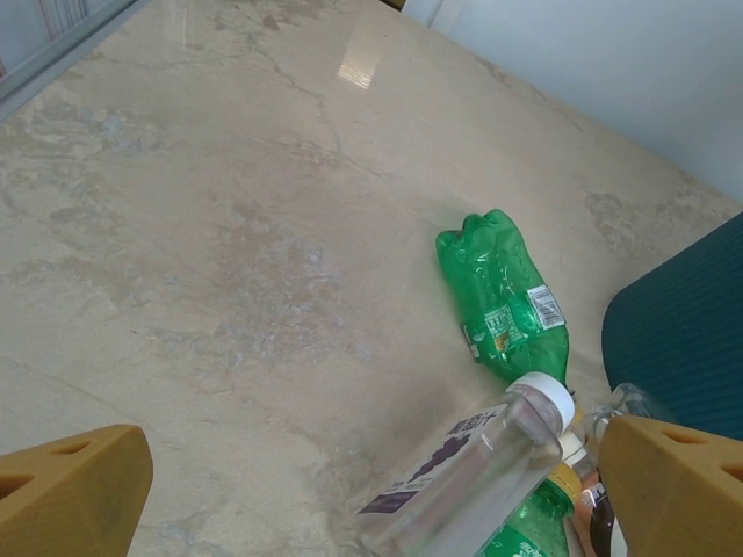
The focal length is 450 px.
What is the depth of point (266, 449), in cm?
25.5
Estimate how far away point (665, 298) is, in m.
0.34
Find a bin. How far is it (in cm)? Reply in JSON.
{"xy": [685, 325], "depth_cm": 30.9}
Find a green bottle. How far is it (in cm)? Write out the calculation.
Location: (507, 296)
Edges: (461, 323), (547, 285)
Apparent size = √((547 − 461)² + (323 − 285)²) = 94 px
True size ≈ 6.7 cm
Depth = focal length × true size ÷ apparent size = 450 × 6.7 ÷ 94 = 32.1 cm
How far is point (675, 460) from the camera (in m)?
0.07
